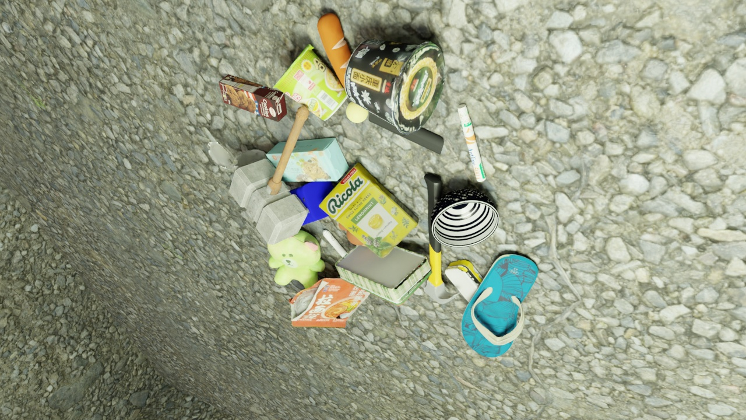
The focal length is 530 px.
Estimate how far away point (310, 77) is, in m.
0.90
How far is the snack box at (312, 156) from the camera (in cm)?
112.2
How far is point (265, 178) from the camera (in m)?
1.00
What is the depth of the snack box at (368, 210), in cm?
109.9
